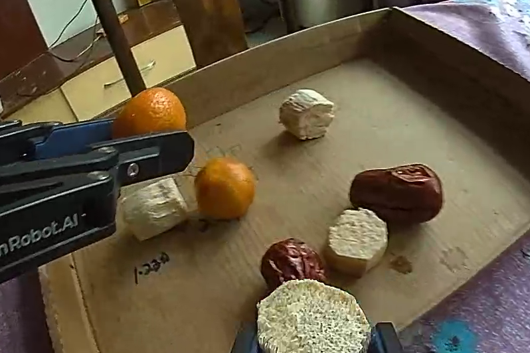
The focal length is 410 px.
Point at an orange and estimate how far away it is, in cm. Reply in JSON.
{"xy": [224, 186], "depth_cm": 20.3}
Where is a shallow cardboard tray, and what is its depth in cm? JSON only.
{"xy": [136, 324], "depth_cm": 19.0}
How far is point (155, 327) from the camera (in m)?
0.189
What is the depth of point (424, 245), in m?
0.209
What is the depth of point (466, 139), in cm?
25.2
